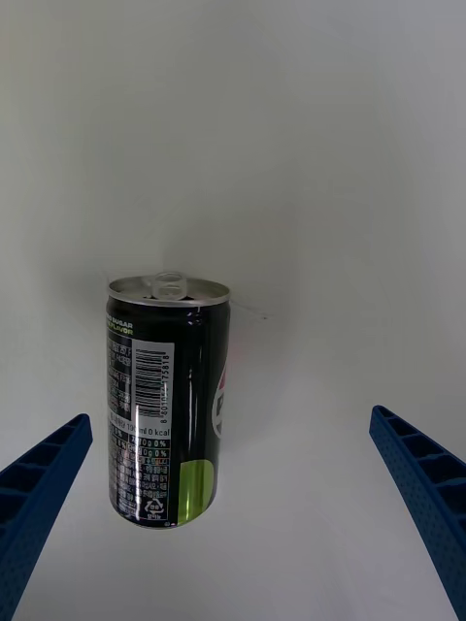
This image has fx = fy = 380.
1. How far into the scene is point [254, 48], counting from the camera?
Approx. 15.7 centimeters
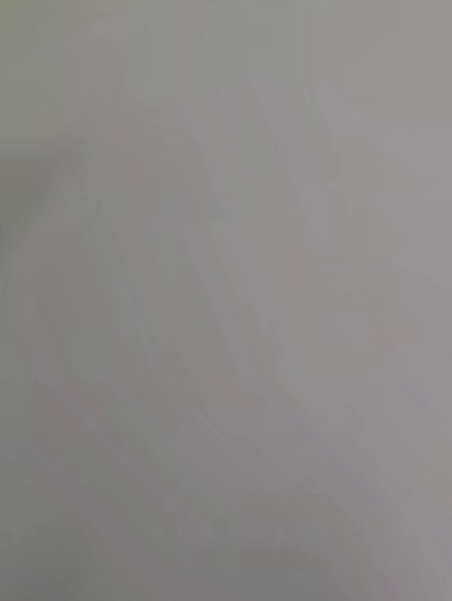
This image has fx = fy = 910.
2. How far into the scene is point [361, 473], counting from the camera?
Approx. 27.4 centimeters
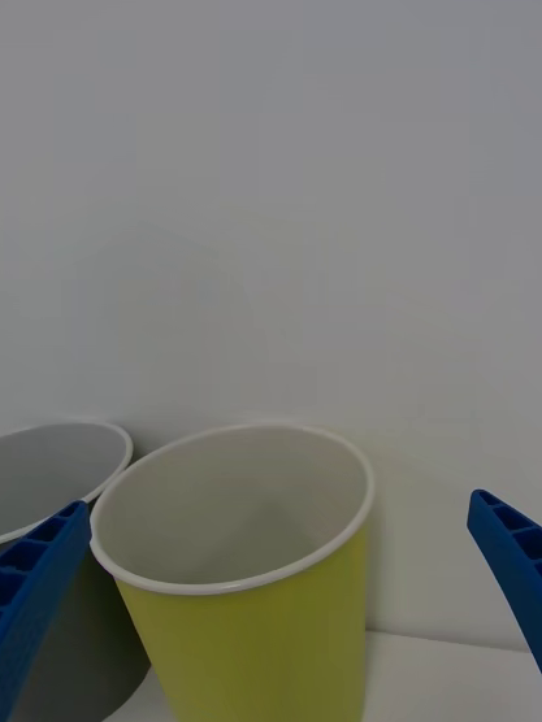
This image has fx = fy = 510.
3. How far into the scene is point [532, 351], counting from the camera?
Approx. 37.6 centimeters
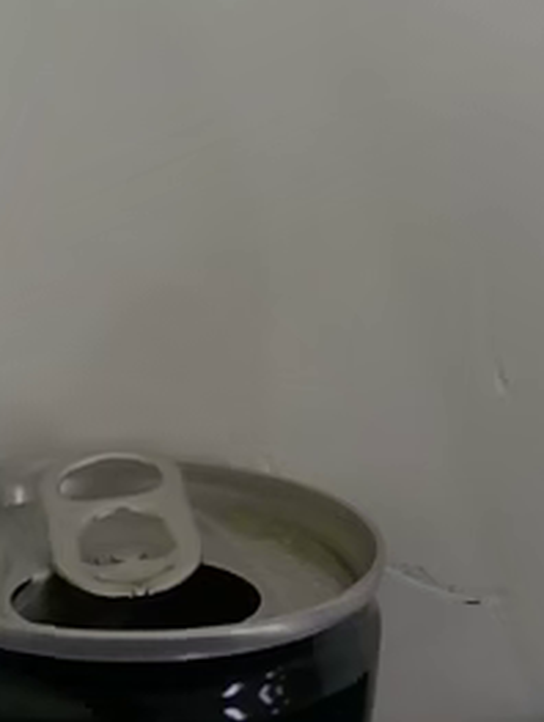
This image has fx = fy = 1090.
4. How far into the scene is point [259, 259], counting from the camera?
Approx. 12.8 centimeters
